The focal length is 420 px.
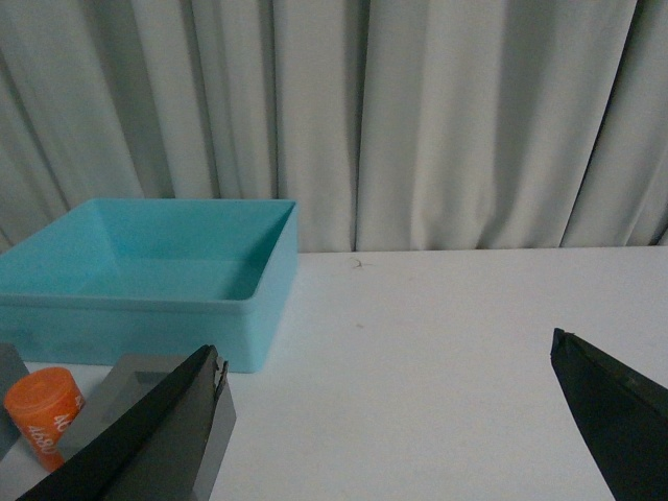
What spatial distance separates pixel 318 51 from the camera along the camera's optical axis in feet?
1.66

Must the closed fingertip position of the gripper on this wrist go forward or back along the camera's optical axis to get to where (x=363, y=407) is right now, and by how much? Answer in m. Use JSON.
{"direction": "forward", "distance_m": 0.309}

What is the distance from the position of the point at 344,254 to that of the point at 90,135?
0.40m

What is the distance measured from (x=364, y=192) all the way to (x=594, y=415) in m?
0.53

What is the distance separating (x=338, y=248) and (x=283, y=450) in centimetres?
35.7

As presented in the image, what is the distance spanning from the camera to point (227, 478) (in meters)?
0.35

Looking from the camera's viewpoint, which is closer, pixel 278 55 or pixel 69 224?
pixel 278 55

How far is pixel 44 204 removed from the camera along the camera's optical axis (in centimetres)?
63.5

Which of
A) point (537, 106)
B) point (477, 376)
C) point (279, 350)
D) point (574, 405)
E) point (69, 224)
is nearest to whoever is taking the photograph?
point (574, 405)

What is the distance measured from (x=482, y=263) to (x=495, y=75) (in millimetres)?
264

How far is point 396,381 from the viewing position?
437 mm

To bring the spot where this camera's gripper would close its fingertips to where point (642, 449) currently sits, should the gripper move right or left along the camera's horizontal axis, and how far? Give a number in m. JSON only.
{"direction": "right", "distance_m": 0.048}

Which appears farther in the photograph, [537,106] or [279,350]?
[537,106]

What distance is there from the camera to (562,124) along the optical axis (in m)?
0.54

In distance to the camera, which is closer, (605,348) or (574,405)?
(574,405)

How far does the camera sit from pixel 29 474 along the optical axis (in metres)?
0.35

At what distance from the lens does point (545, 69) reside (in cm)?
50.3

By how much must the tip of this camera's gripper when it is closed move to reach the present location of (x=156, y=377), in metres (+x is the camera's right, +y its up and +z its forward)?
(-0.157, -0.079, 0.244)

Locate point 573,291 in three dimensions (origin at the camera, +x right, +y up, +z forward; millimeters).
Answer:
(325, -49, 563)

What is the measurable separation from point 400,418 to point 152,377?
0.23 m

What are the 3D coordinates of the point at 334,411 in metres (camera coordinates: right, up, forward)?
(0.000, -0.153, 0.405)

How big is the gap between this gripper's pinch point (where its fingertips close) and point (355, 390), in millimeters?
348

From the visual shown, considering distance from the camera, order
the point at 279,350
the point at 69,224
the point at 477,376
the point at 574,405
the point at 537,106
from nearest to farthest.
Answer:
the point at 574,405, the point at 477,376, the point at 279,350, the point at 537,106, the point at 69,224

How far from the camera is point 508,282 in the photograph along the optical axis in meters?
0.59

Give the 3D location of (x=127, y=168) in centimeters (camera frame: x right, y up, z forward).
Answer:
(-30.0, 12.6, 59.9)

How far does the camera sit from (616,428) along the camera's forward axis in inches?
3.17

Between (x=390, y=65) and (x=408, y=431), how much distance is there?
41.2cm
